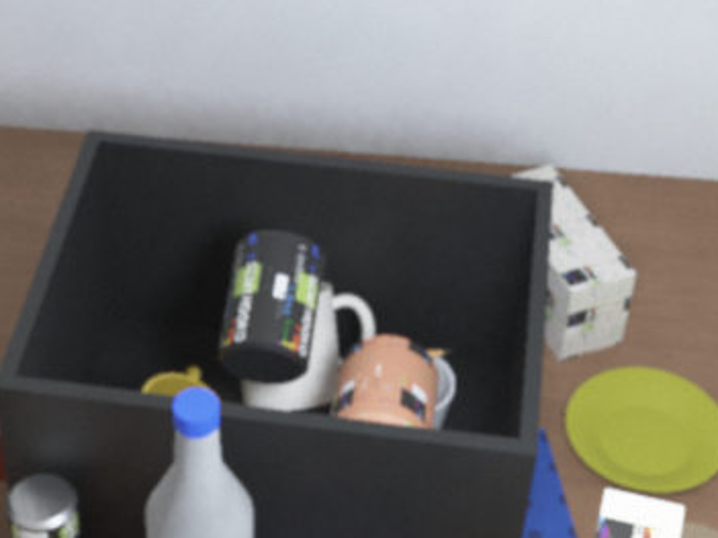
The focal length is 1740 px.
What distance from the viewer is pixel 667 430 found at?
5.128 feet

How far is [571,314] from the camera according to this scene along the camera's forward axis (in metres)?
1.579

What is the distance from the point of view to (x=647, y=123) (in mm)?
1773

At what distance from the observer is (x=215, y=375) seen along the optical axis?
1585 millimetres

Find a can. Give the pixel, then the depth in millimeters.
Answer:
(273, 307), 1392 millimeters

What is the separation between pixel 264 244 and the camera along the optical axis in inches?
55.98

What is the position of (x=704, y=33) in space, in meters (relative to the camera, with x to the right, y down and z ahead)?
(0.333, -0.227, 1.692)

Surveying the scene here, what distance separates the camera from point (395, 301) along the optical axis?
61.86 inches

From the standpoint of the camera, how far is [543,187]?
4.796ft

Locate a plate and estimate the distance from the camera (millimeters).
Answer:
(647,430), 1562 millimeters

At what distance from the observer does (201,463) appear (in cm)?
118.5
